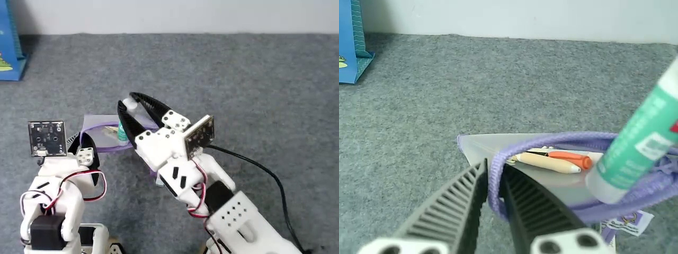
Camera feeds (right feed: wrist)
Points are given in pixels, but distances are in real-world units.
The distance separating the spot at [354, 190] and the spot at [537, 97] is roughly two hundred seventy-nine millimetres.
Comparing how far the spot at [537, 97] and the spot at [484, 240] are from the camera, the nearer is the spot at [484, 240].
The range from the camera to the spot at [357, 114] is three hundred forty-nine millimetres.
In camera coordinates, the spot at [347, 88] has a depth of three hundred eighty millimetres.
The spot at [637, 104] appears at a camera distance of three hundred eighty-six millimetres.
Along the camera's viewing axis, the spot at [439, 81] is three hundred ninety-eight millimetres out.
From the viewpoint of this photo, the spot at [354, 190] is two hundred eighty-one millimetres away.
